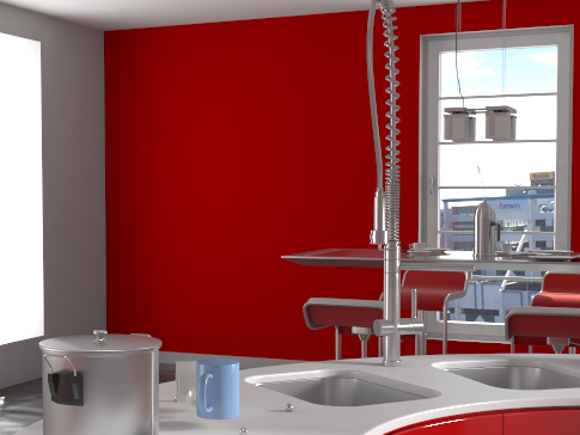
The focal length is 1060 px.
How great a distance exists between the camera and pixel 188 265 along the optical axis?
809 cm

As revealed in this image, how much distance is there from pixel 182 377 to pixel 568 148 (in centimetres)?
564

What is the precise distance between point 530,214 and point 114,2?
3148mm

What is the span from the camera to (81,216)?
799cm

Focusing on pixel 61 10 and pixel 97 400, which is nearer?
pixel 97 400

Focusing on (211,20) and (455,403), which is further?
(211,20)

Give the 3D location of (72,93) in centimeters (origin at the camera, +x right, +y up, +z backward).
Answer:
(-163, 93, -786)

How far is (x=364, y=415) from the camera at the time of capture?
2.07 m

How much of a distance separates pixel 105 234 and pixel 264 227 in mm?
1356

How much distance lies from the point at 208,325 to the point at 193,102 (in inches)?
67.1

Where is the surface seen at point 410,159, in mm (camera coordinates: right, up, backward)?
(831, 400, -7486)

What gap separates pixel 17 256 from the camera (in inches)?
298

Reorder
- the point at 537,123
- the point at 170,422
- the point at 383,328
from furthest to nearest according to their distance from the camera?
the point at 537,123
the point at 383,328
the point at 170,422

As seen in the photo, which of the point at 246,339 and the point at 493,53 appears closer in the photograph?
the point at 493,53

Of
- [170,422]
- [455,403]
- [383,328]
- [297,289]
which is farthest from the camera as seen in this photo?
[297,289]

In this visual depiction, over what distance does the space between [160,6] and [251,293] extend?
7.21ft

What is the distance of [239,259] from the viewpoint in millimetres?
7942

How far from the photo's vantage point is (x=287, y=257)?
5.34 meters

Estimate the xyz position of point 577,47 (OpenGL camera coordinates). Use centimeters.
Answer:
(184, 110, -710)

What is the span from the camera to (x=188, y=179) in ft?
26.5

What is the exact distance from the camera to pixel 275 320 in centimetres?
785

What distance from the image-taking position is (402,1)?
728 cm

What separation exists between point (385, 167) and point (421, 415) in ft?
18.1
